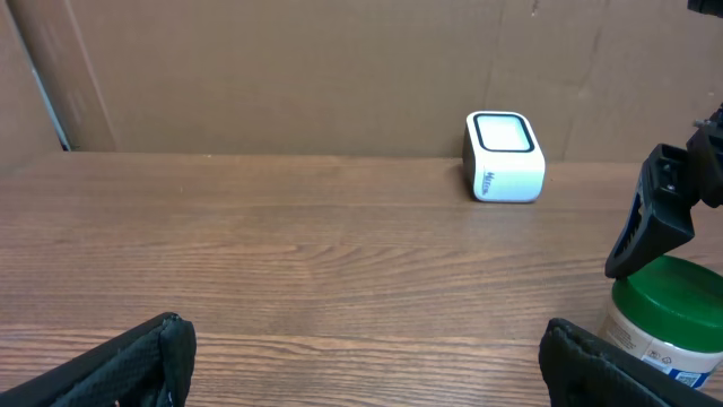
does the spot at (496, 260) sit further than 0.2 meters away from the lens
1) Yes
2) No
1
